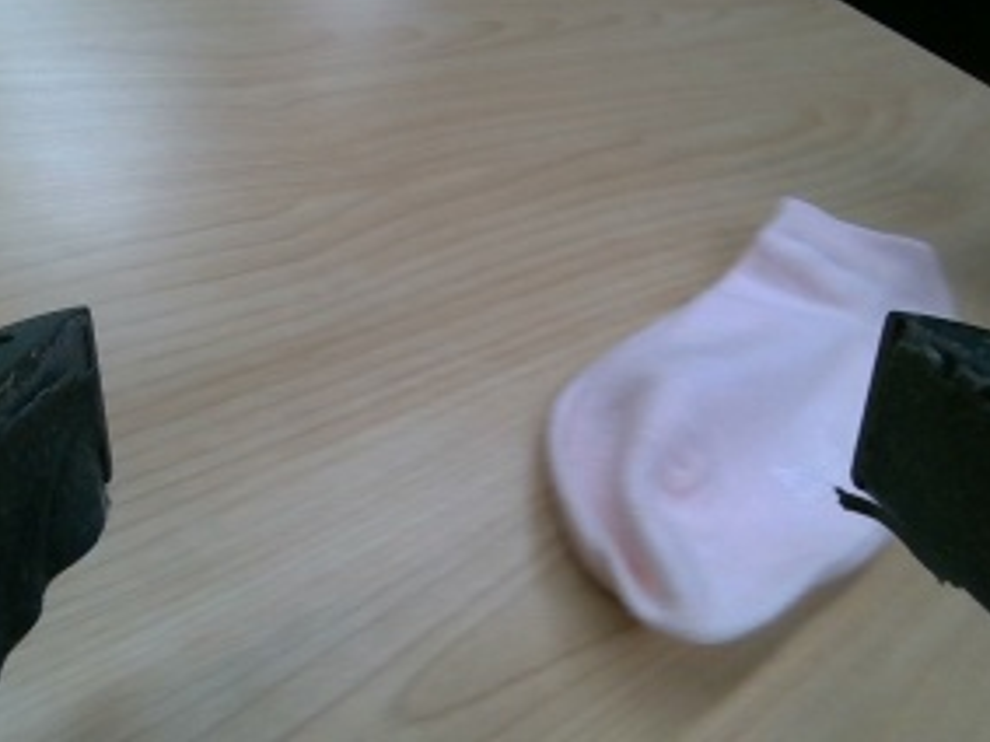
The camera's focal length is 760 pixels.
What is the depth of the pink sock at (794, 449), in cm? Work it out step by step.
Actual span ~ 7.9 cm
Edges: (679, 313), (876, 546)
Span in the image = sqrt((876 - 679)**2 + (546 - 313)**2) = 305 px
Depth = focal length * actual span / span in the image = 760 * 7.9 / 305 = 19.7 cm
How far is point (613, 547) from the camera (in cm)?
16.6
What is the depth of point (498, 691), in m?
0.138
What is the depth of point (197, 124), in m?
0.236
